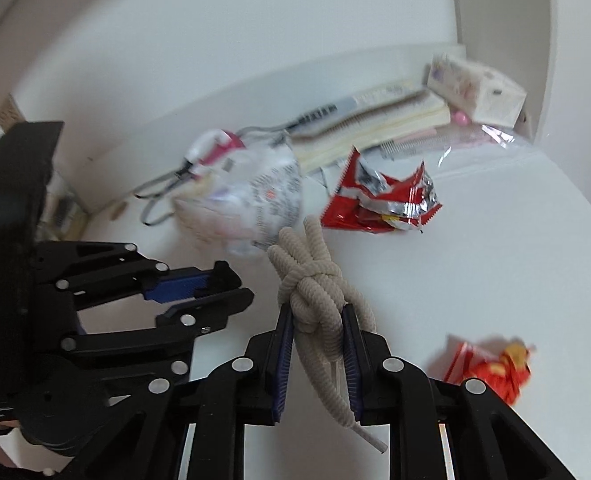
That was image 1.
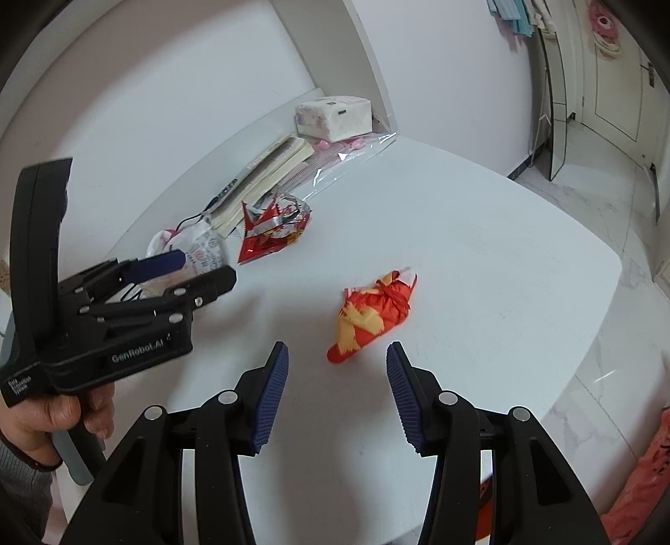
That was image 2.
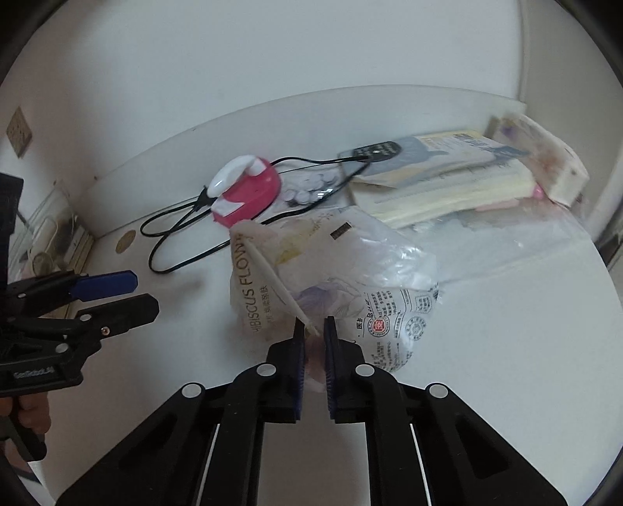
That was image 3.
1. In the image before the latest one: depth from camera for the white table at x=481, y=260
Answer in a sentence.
It's about 21.7 centimetres away.
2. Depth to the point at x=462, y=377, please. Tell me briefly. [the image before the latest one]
Looks like 17.3 centimetres.
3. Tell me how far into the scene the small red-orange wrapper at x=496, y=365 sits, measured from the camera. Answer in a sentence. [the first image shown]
The camera is 12.3 centimetres from the small red-orange wrapper at x=496, y=365.
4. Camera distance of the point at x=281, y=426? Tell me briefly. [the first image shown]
Around 16.9 centimetres.
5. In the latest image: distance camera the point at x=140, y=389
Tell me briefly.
Close to 17.0 centimetres.
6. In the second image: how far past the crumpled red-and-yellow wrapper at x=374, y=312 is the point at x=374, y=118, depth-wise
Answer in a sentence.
The point at x=374, y=118 is 18.4 centimetres farther back.
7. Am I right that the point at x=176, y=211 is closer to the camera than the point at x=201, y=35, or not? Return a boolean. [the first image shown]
True
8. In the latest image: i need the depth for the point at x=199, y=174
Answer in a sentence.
The point at x=199, y=174 sits about 29.0 centimetres away.
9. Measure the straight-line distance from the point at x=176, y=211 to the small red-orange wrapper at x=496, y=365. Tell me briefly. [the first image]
Close to 28.2 centimetres.
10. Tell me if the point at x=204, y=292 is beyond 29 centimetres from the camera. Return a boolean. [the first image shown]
False
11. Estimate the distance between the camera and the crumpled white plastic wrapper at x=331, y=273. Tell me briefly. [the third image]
Looks like 13.4 centimetres.
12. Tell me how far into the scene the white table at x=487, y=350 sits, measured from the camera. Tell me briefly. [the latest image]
Somewhere near 14.0 centimetres.
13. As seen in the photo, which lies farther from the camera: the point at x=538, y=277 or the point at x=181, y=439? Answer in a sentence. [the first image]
The point at x=538, y=277, it's more distant.
